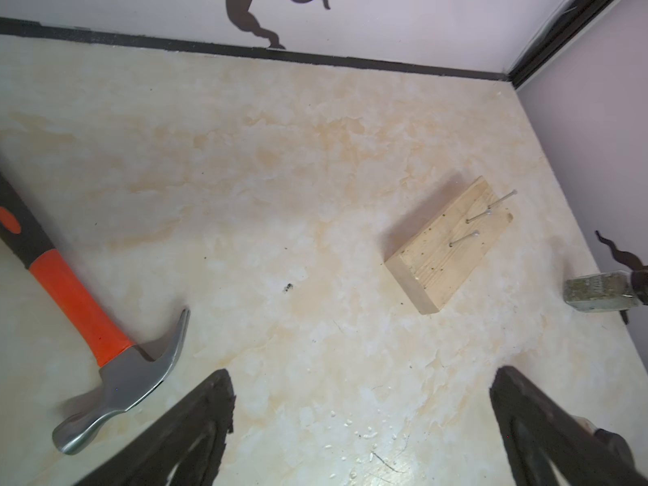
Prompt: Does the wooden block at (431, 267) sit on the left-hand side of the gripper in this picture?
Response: nope

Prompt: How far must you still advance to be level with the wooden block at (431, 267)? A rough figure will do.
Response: 0.21 metres

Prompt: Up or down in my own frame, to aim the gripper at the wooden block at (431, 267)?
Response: down

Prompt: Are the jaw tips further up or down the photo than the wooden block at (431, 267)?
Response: down

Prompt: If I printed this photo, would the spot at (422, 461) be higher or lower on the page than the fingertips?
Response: lower

